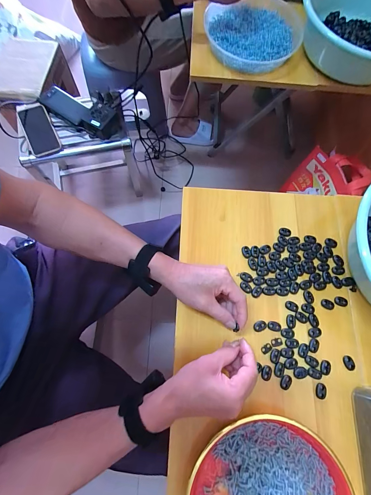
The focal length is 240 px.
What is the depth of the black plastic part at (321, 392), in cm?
38.1
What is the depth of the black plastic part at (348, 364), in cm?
39.3
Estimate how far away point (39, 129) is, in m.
0.65
